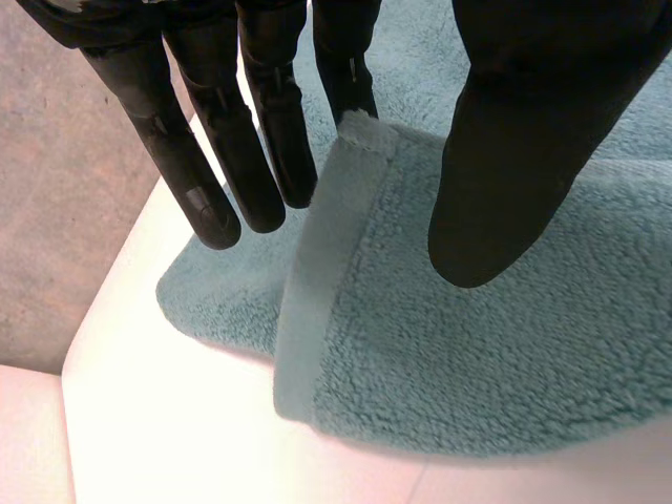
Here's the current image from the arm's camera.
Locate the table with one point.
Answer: (158, 440)
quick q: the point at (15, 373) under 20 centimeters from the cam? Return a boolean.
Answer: False
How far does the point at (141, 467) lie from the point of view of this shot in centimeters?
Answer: 29.7 centimeters.
